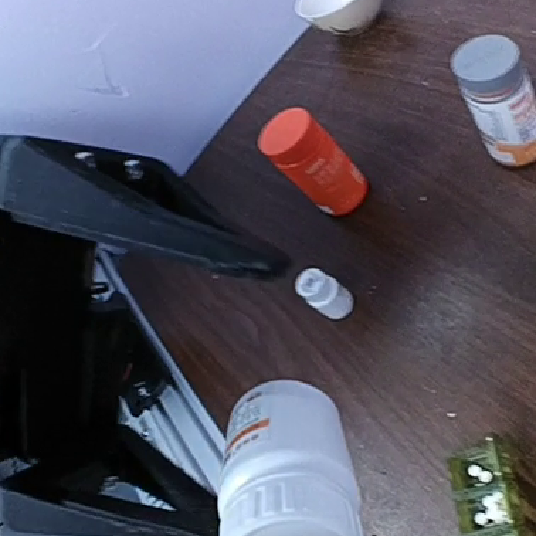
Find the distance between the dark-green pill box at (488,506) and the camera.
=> 11.3 inches
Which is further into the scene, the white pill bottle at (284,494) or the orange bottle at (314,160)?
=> the orange bottle
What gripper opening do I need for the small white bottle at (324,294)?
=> 1.2 inches
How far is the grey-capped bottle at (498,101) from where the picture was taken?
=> 11.9 inches
